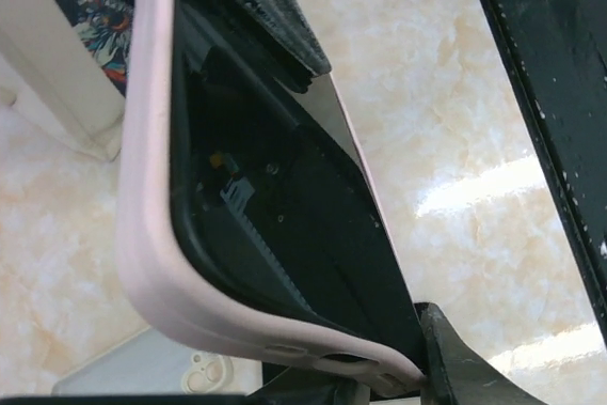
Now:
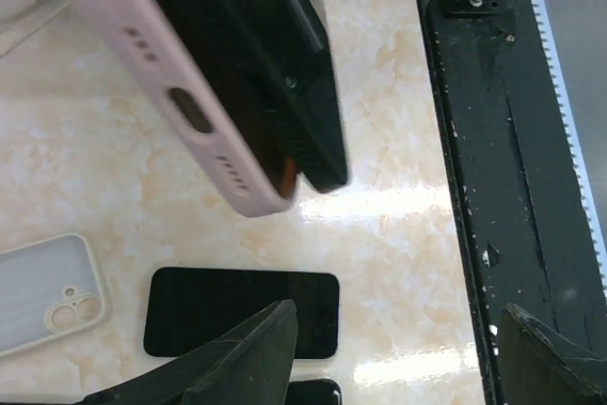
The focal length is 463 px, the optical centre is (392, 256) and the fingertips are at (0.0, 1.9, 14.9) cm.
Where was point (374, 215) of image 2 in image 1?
[465, 228]
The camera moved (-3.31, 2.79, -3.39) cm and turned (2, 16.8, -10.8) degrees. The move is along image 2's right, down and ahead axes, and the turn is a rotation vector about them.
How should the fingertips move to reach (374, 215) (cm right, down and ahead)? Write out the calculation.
Match in image 1: (465, 228)
Lens distortion: small
With the camera's turn undone = (465, 228) rotated by (-2, -16.8, 10.8) degrees = (331, 246)
Shift in x = 331 − 374 = -43 px
Pixels from centre = 331 − 392 = -61 px
Depth = (focal length × move right − pixels from centre × move ahead) / shift = (463 × (-3.31) − (-61) × (-3.39)) / (-43) = (-1532.53 − 206.79) / (-43) = -1739.32 / (-43) = 40.4 cm
Right of the camera = (x − centre x) × depth / focal length = (374 − 392) × 40.4 / 463 = -1.6 cm
Down from the camera = (y − centre y) × depth / focal length = (215 − 256) × 40.4 / 463 = -3.6 cm
From the fingertips = (right, down, depth) − fingertips = (-1.6, -3.6, 40.4) − (0.0, 1.9, 14.9) = (-1.6, -5.5, 25.5) cm
If I closed now, would that point be between the fingertips? no
